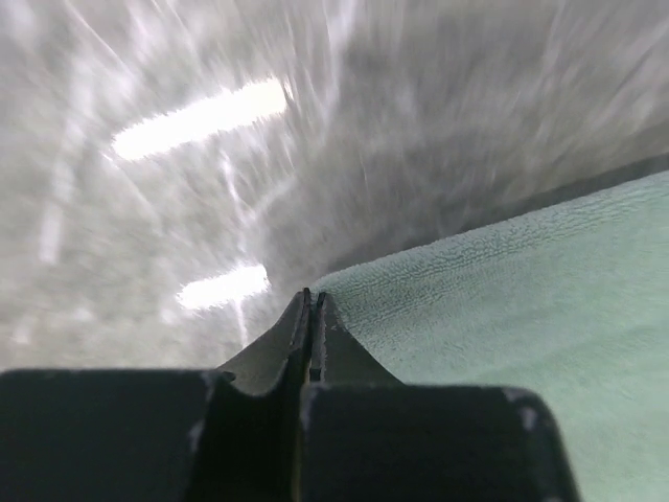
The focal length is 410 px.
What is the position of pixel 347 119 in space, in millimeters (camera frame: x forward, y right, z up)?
(151, 5, 49)

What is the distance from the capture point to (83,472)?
1.15 inches

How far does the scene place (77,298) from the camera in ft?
0.568

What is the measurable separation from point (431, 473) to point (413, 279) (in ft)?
0.463

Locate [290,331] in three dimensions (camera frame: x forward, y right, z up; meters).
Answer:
(0.105, -0.011, -0.020)

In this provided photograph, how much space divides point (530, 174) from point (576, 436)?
0.440 ft

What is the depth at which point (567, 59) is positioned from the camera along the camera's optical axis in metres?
0.145

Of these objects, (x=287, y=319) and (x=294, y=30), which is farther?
(x=294, y=30)

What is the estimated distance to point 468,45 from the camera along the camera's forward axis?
5.63 inches

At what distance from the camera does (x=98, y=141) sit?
15.2 centimetres

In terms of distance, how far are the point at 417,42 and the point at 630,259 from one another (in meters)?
0.123

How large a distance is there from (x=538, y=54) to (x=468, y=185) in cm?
5.1

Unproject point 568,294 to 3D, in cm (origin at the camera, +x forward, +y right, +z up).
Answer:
(17.2, 9.9, -1.7)

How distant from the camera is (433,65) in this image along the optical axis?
5.71 inches

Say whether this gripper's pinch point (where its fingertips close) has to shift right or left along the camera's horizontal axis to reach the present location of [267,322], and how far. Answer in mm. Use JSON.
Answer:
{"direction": "left", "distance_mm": 23}

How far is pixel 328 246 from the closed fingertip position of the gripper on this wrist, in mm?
28

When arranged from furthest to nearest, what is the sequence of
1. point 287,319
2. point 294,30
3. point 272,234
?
point 272,234
point 294,30
point 287,319

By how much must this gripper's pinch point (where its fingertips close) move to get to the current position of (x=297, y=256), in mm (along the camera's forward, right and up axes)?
(19, -9, 16)

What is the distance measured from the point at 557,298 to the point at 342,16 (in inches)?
5.52

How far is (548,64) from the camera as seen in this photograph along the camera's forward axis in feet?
0.478

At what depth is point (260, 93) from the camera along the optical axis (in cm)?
14.7

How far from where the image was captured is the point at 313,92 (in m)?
0.147

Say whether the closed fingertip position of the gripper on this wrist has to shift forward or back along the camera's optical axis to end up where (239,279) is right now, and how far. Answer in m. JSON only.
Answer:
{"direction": "forward", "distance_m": 0.022}

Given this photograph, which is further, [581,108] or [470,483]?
[581,108]

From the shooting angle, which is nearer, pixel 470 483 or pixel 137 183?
pixel 470 483

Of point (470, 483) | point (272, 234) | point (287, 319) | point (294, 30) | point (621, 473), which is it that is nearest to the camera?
point (470, 483)
